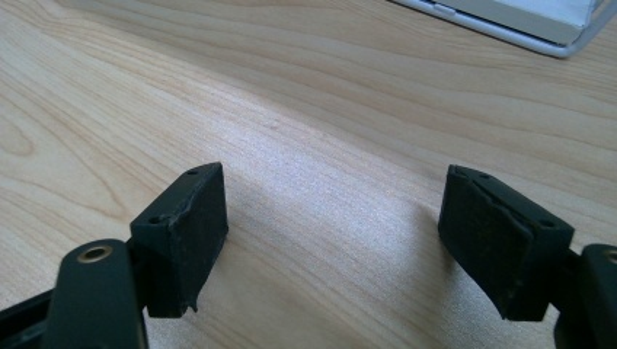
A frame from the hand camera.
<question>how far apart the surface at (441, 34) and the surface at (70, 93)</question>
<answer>Roughly 0.17 m</answer>
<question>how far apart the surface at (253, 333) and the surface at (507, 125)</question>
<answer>Roughly 0.12 m</answer>
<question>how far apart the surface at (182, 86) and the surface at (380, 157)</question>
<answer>Roughly 0.09 m</answer>
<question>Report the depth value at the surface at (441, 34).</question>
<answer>Roughly 0.15 m</answer>
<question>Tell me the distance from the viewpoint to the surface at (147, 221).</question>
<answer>Roughly 0.06 m</answer>
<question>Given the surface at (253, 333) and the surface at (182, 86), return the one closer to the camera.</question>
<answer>The surface at (253, 333)</answer>
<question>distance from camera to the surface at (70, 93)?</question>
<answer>Roughly 0.13 m</answer>
